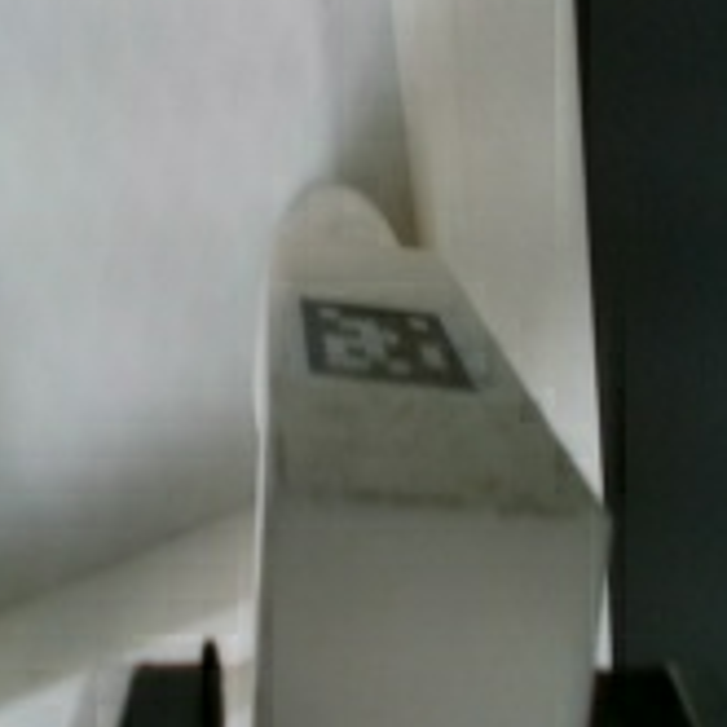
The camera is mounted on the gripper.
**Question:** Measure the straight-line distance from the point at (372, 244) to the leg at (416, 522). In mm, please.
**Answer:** 75 millimeters

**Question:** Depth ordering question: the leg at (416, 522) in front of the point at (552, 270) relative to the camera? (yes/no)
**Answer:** yes

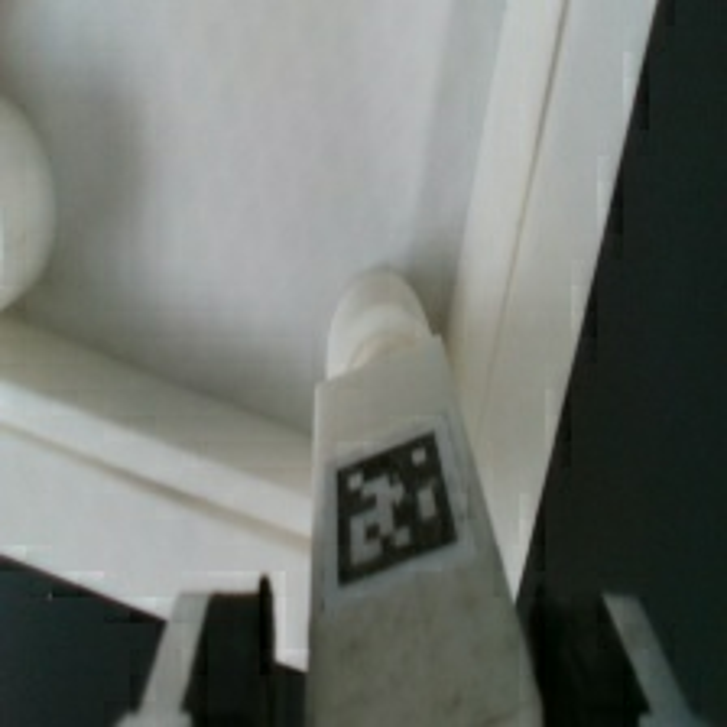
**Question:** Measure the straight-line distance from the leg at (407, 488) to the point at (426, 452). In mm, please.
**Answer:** 7 millimeters

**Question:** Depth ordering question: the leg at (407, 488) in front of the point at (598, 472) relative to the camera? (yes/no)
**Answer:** yes

